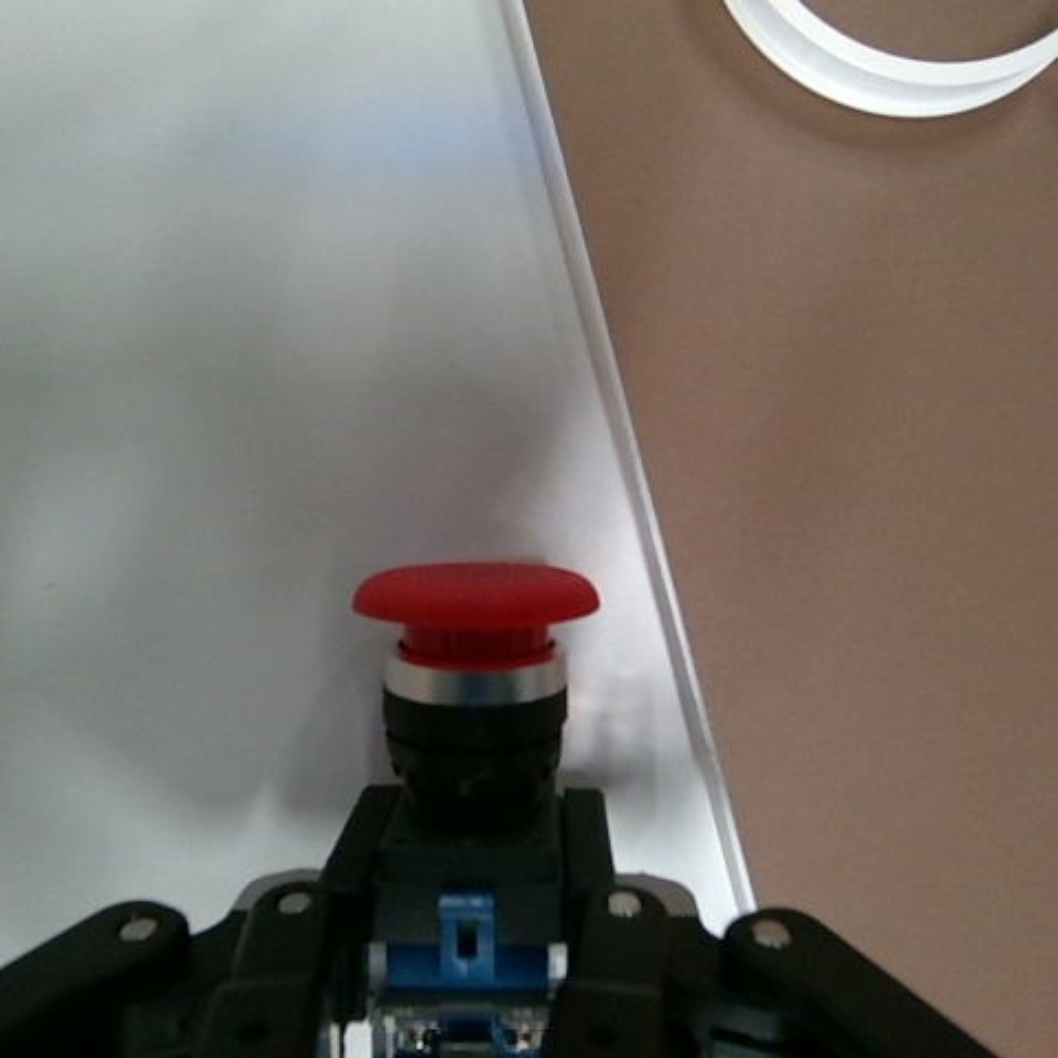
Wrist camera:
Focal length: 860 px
the red-capped button span ... 3.7 cm
